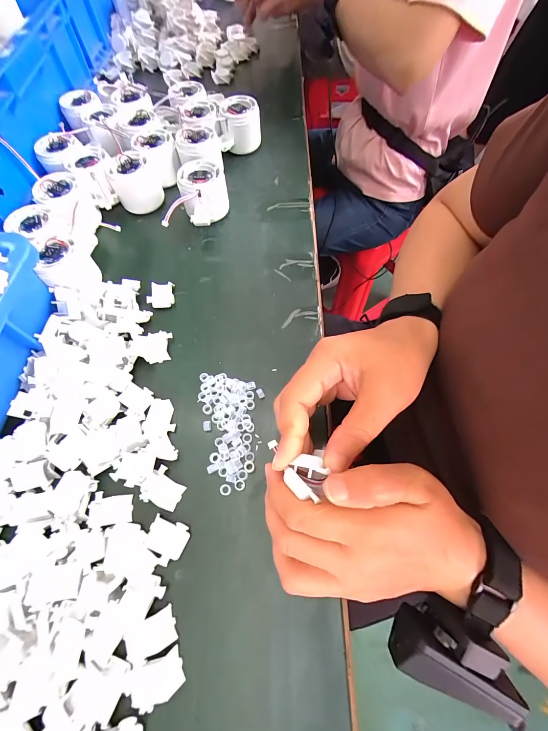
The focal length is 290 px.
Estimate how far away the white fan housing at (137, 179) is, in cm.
39.4
